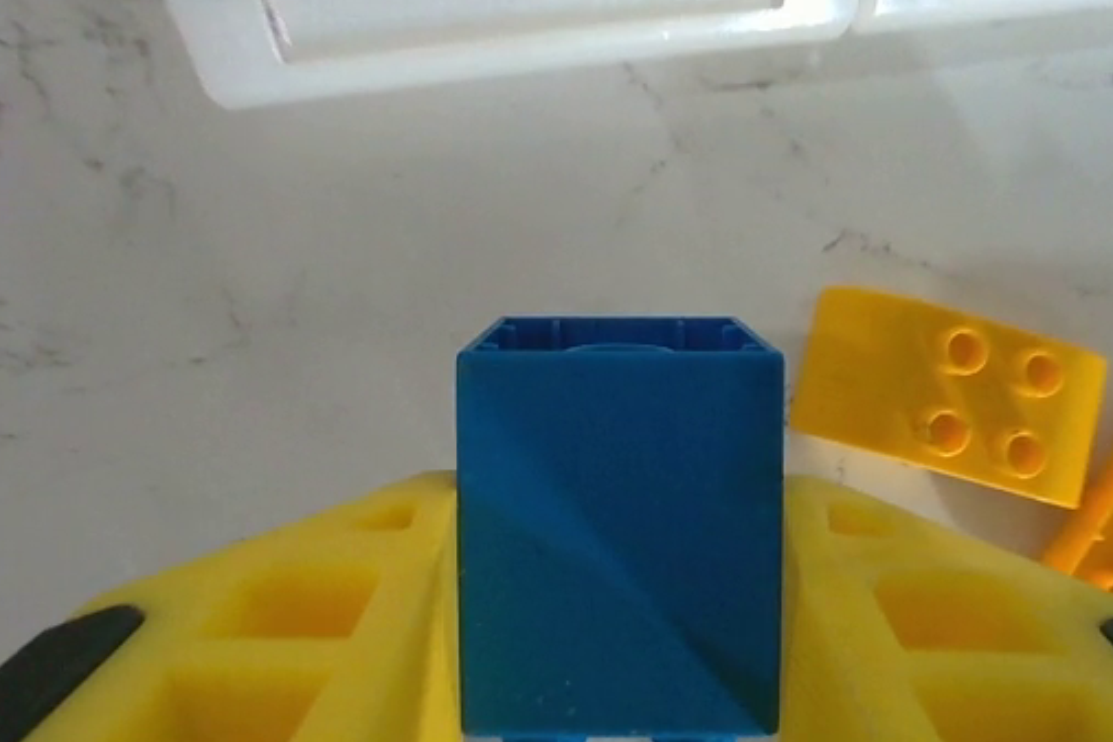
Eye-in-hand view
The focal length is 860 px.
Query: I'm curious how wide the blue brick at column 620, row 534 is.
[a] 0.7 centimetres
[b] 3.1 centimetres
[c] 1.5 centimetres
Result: b
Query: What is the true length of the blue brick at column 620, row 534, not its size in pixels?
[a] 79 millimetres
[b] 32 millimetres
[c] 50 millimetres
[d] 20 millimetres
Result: c
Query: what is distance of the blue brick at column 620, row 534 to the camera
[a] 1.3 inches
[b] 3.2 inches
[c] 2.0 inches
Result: b
